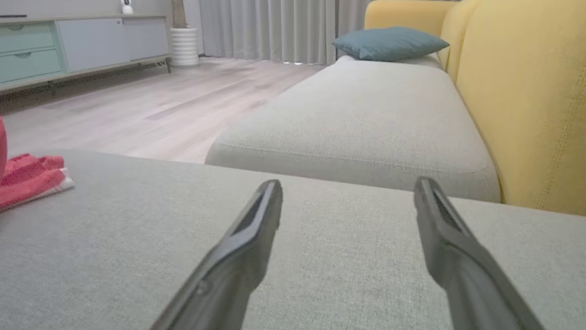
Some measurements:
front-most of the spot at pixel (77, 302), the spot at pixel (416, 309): The spot at pixel (416, 309)
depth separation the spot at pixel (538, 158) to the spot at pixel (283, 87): 87.6 inches
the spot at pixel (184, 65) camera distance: 135.9 inches
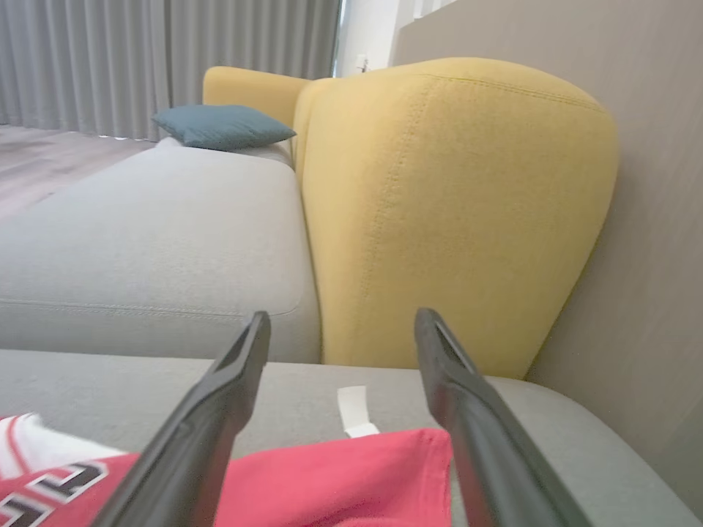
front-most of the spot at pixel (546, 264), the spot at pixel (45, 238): The spot at pixel (546, 264)
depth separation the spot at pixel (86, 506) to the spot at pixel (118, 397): 4.4 inches
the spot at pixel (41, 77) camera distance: 115.5 inches
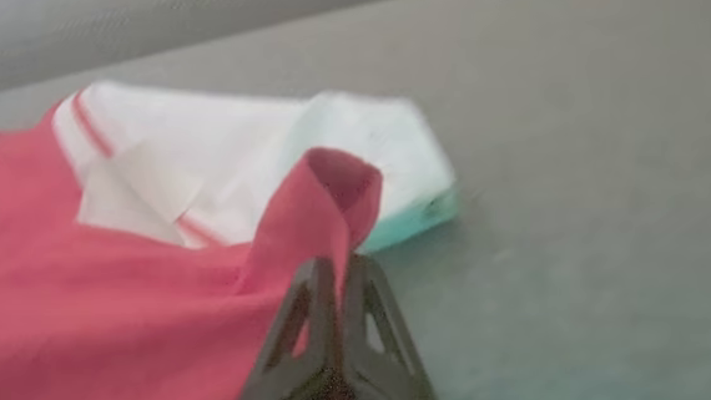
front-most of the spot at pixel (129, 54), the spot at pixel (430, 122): The spot at pixel (430, 122)
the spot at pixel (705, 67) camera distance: 7.6 inches
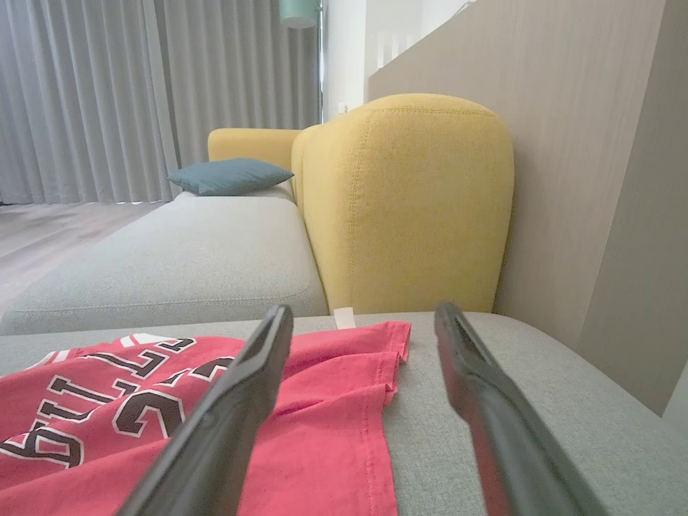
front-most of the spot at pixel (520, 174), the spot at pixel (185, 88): The spot at pixel (520, 174)
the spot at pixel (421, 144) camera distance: 21.4 inches
